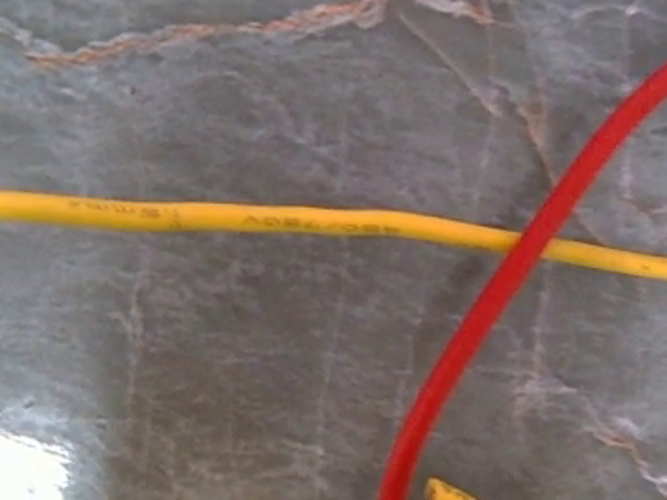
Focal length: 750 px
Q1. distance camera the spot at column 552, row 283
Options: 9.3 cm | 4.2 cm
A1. 9.3 cm

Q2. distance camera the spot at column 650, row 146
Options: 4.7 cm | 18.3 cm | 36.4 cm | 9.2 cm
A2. 9.2 cm

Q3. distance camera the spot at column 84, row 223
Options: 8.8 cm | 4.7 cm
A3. 8.8 cm

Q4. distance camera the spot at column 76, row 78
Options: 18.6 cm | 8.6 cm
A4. 8.6 cm

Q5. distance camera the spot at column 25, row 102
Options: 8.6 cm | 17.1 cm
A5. 8.6 cm

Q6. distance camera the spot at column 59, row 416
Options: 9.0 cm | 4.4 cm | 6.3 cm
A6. 9.0 cm

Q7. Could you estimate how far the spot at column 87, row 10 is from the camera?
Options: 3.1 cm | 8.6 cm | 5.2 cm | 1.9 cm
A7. 8.6 cm

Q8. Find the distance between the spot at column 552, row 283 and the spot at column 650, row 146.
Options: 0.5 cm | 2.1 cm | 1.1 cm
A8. 2.1 cm

